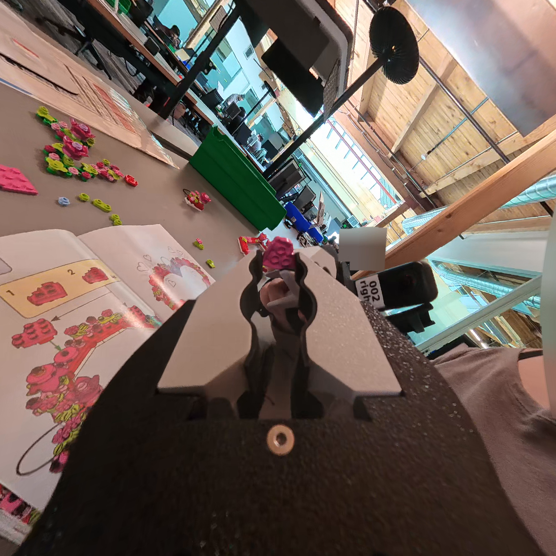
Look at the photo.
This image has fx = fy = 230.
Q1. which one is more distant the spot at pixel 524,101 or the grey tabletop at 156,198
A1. The spot at pixel 524,101, by depth.

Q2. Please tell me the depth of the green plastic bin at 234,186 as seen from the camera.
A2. I'd estimate 0.63 meters.

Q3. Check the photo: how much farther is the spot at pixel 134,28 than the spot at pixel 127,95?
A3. The spot at pixel 134,28 is 1.14 meters farther back.

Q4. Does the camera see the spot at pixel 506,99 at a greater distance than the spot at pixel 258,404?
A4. yes

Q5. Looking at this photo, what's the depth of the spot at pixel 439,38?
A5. Roughly 1.65 meters.

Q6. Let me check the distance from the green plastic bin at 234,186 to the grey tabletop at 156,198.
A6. Around 0.32 meters.

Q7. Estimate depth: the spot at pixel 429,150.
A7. Looks like 4.63 meters.

